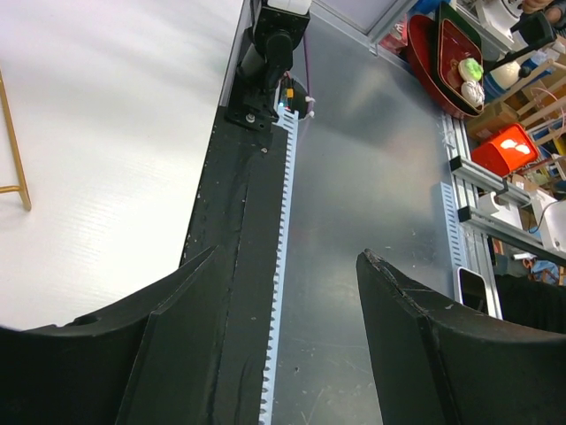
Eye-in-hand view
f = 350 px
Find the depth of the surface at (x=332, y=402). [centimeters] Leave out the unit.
40
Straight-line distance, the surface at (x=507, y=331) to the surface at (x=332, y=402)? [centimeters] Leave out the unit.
40
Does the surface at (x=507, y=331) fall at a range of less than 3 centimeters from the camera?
no
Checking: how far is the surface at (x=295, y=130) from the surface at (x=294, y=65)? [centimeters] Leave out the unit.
14
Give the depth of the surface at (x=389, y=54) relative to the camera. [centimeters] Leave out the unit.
79
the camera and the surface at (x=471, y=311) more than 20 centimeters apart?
no
